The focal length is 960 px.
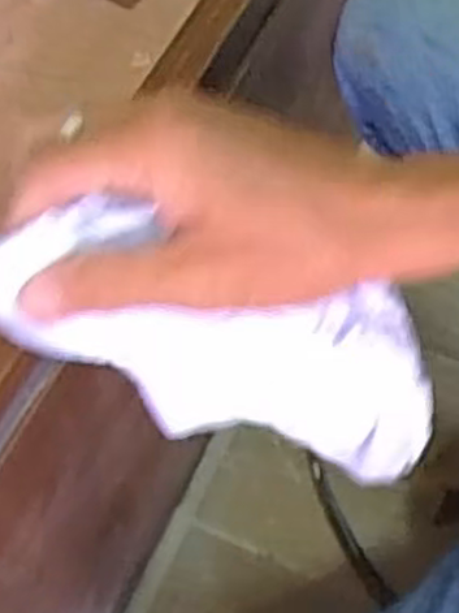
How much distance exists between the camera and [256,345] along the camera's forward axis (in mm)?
356

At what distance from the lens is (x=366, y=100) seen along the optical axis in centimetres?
60.3

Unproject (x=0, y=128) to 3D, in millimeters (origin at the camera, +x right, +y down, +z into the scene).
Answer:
(-98, -77, 413)

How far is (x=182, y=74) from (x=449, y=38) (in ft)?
0.662

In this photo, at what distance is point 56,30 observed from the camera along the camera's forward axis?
1.432ft

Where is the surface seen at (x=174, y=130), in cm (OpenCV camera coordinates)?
(-1.7, -5.6, 30.2)

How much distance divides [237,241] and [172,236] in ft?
0.073

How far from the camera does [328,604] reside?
0.724 meters

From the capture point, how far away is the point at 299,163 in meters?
0.310

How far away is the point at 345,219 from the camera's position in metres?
0.306

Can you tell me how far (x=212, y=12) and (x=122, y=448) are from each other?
0.224 metres

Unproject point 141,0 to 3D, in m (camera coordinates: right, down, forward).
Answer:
(-0.042, -0.146, 0.449)

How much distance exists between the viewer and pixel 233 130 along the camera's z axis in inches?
12.12

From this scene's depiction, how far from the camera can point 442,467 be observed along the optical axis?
0.735 metres

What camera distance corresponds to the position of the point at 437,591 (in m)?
0.473
